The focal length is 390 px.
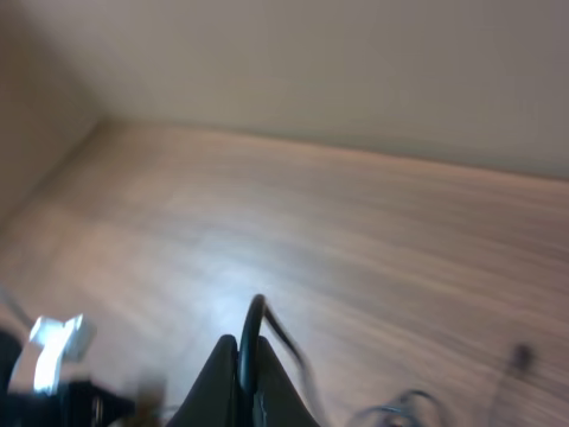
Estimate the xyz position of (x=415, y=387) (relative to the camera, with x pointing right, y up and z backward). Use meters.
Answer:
(0.123, -0.165, -0.378)

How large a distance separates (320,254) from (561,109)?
291 millimetres

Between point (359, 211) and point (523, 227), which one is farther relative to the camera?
point (359, 211)

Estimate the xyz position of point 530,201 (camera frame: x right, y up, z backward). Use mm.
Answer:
(271, 14, -454)

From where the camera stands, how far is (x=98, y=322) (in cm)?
55.5

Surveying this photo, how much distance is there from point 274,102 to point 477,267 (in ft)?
1.22

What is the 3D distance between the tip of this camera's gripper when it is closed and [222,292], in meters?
0.43

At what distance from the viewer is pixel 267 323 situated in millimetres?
467

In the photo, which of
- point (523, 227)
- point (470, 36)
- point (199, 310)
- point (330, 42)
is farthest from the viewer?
point (199, 310)

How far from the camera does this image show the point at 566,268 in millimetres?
400

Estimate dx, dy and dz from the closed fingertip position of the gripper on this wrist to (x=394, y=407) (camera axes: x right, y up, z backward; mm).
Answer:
(112, -148, -278)

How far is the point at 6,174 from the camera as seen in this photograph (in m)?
0.81

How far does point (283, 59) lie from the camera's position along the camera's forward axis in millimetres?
530

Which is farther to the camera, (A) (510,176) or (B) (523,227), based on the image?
(A) (510,176)

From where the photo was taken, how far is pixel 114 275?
60.3 cm

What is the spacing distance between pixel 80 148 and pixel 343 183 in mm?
711

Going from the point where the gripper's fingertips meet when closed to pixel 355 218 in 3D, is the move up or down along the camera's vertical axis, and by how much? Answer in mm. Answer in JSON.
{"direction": "up", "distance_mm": 28}

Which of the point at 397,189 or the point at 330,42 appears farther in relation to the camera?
the point at 397,189

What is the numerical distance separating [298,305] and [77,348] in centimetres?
25.4

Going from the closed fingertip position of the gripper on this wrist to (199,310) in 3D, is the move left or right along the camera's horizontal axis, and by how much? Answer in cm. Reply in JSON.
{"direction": "left", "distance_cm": 10.5}

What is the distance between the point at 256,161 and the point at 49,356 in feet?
1.36

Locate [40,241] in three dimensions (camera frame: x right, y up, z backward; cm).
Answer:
(-49.8, -5.7, -73.5)

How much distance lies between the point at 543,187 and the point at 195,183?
0.50 m

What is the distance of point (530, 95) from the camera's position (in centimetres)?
41.0

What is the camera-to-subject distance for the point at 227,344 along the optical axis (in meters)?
0.08

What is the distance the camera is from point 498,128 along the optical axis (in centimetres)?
45.9

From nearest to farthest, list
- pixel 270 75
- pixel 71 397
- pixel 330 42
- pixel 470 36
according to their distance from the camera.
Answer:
1. pixel 71 397
2. pixel 470 36
3. pixel 330 42
4. pixel 270 75
